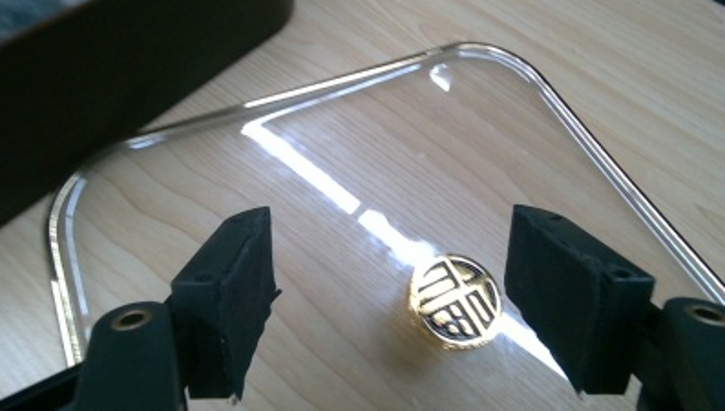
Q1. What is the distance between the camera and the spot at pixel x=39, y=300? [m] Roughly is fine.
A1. Depth: 0.14 m.

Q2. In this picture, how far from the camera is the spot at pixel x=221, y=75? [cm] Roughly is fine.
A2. The depth is 20 cm.

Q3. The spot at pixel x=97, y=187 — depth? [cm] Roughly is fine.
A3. Somewhere near 17 cm.

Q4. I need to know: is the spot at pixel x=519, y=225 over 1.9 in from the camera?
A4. Yes

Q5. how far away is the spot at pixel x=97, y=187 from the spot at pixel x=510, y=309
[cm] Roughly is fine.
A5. The distance is about 18 cm.

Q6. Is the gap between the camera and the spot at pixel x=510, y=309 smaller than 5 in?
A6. No

